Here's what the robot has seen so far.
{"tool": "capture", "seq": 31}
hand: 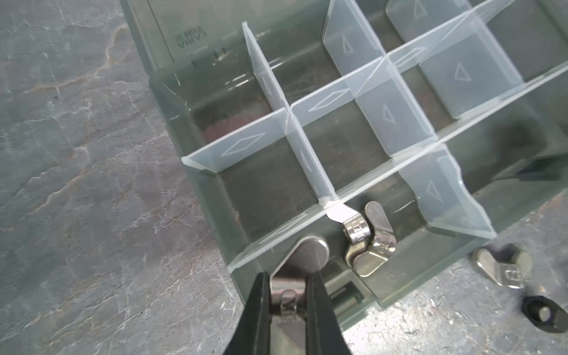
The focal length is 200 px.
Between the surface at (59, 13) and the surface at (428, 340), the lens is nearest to the surface at (428, 340).
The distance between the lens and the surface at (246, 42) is 14.6 centimeters.
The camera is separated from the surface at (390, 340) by 16.1 centimeters.
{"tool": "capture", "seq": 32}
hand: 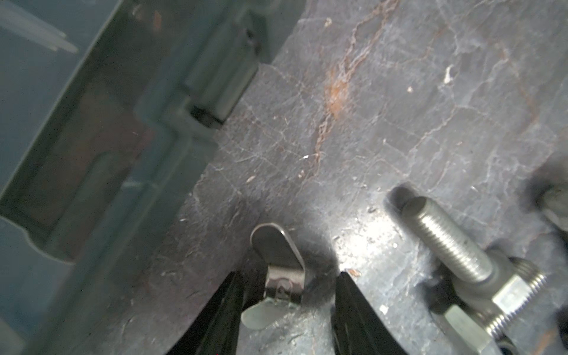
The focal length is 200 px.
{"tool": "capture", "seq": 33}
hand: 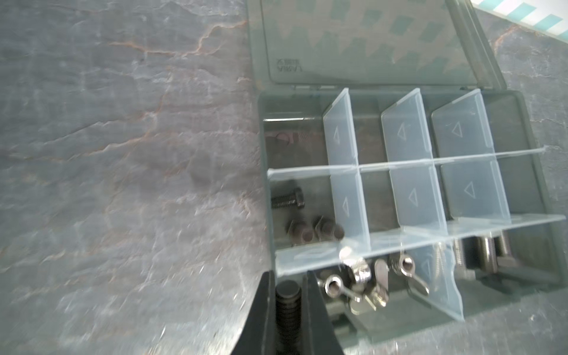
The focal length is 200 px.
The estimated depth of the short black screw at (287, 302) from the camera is 7.5 centimeters.
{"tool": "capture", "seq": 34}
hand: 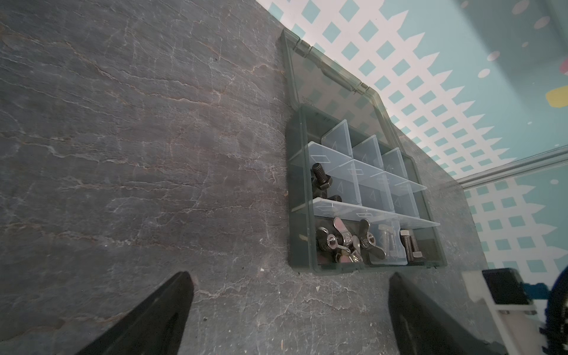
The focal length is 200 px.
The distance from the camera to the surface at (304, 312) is 21.7 centimeters.
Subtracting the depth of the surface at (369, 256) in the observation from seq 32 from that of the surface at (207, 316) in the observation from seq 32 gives -3.1 centimeters.
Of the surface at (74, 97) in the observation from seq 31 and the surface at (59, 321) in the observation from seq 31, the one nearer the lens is the surface at (59, 321) in the observation from seq 31.
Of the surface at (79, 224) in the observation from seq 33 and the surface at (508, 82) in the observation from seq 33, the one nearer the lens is the surface at (79, 224) in the observation from seq 33.
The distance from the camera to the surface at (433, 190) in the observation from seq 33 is 17.4 centimeters.
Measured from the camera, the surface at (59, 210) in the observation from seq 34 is 14.1 centimeters away.
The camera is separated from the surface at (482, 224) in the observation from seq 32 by 10.2 centimeters.
